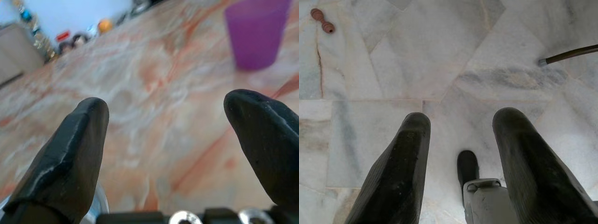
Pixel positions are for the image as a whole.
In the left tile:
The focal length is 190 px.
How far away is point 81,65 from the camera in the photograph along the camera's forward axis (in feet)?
1.815

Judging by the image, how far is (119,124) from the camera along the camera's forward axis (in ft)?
0.887

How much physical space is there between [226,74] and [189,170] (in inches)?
6.06

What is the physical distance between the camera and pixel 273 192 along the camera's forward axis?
0.229ft

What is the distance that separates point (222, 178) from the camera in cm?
16.0

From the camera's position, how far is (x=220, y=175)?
163 mm

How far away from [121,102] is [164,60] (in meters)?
0.127

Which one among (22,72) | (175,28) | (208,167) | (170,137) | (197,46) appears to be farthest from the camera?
(22,72)

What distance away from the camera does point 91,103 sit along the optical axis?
0.277 ft

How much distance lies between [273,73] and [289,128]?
0.207 metres

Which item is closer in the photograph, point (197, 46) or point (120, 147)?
point (120, 147)

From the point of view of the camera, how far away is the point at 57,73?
1.908 feet

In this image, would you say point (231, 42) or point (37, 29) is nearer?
point (231, 42)

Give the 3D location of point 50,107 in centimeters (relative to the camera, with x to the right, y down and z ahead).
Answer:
(-21.5, -0.6, 41.1)

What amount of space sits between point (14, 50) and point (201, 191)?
0.971 metres

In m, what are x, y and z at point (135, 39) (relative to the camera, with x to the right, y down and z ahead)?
(-0.039, -0.200, 0.539)

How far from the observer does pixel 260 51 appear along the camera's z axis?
22.7 cm
